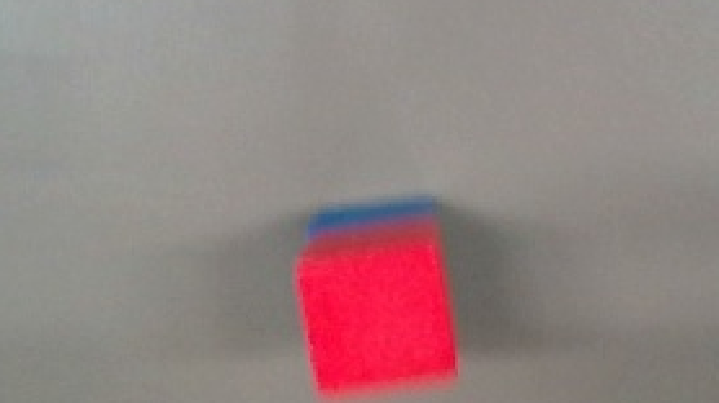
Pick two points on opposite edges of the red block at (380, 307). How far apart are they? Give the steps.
Actual size ≈ 4.9 cm
Opposite edges: (305, 317), (449, 299)
Apparent size = sqrt((449 - 305)^2 + (317 - 299)^2) = 145 px
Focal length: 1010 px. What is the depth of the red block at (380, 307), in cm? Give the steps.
Depth = focal length * actual size / apparent size = 1010 * 4.9 / 145 = 34.1 cm
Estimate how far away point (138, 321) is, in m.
0.44
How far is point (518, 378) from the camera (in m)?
0.44
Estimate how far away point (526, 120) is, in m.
0.43
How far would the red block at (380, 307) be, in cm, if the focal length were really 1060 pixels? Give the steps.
Depth = focal length * actual size / apparent size = 1060 * 4.9 / 145 = 35.8 cm
